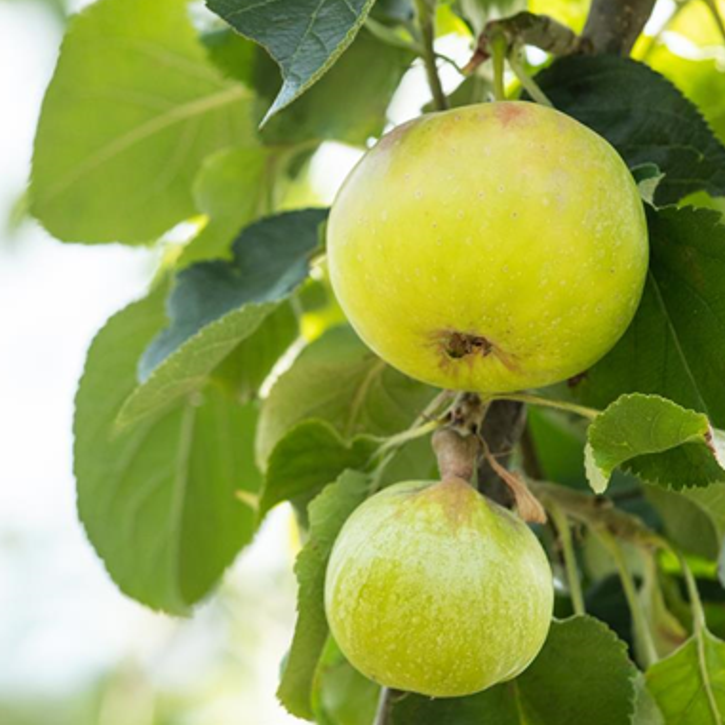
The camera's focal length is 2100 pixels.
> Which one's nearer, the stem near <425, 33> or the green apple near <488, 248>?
The green apple
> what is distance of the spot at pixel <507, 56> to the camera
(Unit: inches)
18.7 inches
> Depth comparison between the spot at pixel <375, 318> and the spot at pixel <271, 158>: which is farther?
The spot at pixel <271, 158>
